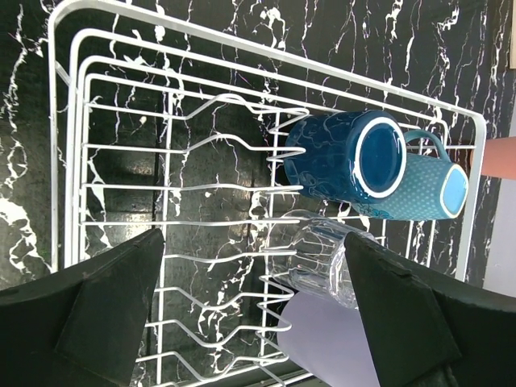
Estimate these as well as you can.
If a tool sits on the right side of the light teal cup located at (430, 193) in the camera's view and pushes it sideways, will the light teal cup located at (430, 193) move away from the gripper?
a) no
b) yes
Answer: a)
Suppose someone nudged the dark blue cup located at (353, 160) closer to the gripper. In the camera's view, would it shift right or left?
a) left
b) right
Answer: a)
